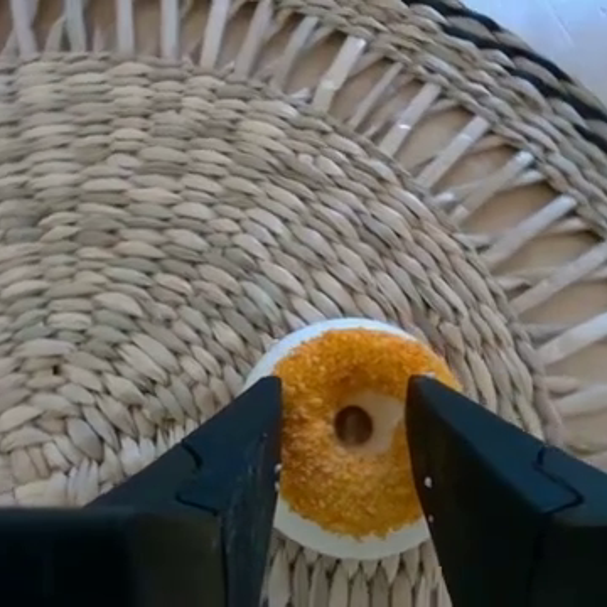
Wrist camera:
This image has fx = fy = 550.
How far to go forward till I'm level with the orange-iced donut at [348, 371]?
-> 12 millimeters
